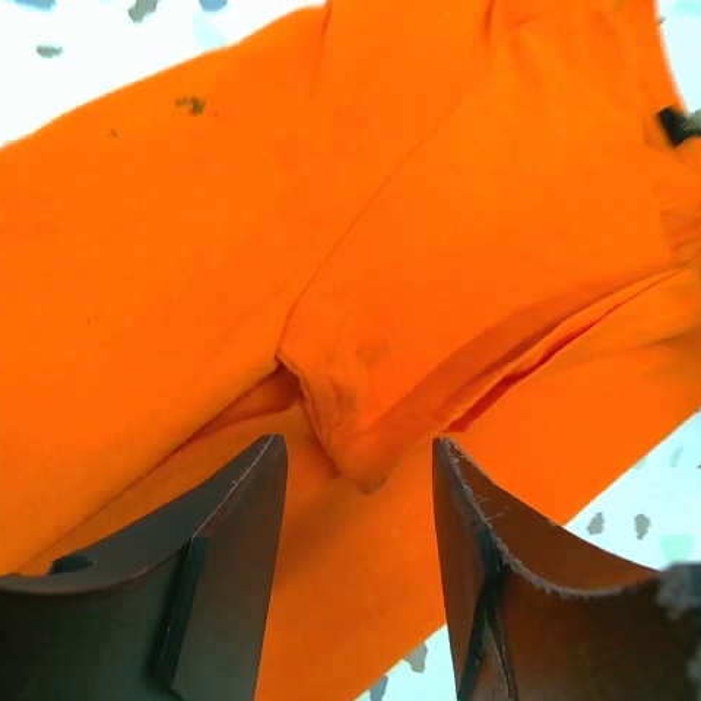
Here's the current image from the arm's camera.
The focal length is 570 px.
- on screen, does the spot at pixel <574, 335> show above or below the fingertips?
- Above
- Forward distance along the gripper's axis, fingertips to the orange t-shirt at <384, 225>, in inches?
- 3.4 inches
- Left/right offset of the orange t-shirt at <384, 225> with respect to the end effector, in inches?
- Right: 0.3 inches
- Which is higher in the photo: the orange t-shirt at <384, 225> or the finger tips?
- The orange t-shirt at <384, 225>
